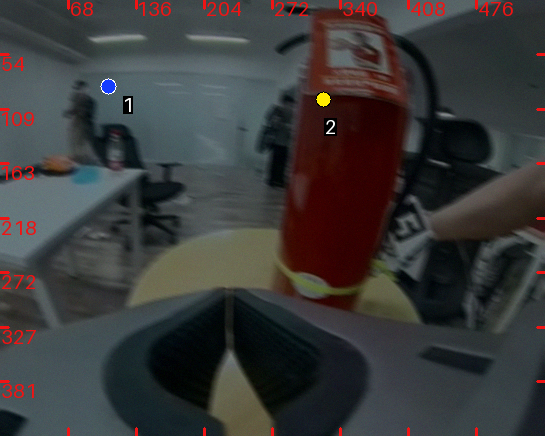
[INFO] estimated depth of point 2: 0.20 metres
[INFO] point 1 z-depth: 3.95 metres
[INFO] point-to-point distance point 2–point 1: 6.55 metres
